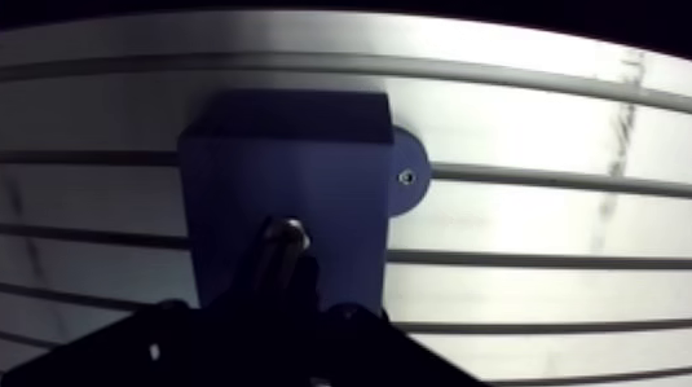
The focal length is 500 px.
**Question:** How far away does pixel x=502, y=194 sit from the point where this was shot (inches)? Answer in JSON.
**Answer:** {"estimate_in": 10}

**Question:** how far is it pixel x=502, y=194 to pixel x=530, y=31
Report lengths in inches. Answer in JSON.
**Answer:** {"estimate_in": 3}

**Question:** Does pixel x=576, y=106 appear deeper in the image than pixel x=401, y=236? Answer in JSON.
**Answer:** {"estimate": false}

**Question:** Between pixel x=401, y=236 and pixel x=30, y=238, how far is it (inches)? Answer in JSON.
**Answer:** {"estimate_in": 9}

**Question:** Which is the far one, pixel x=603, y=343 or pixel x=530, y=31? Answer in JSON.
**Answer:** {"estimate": "pixel x=603, y=343"}

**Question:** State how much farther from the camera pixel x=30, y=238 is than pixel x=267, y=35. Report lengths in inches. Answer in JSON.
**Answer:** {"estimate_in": 2}

